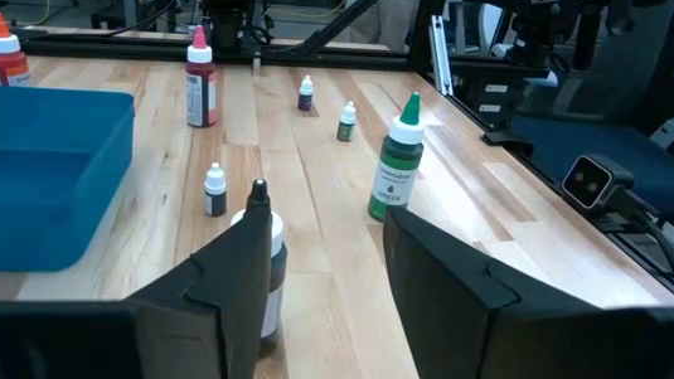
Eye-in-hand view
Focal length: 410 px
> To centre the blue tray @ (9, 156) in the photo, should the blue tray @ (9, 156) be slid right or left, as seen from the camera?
right
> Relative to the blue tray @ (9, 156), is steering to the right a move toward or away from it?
away from
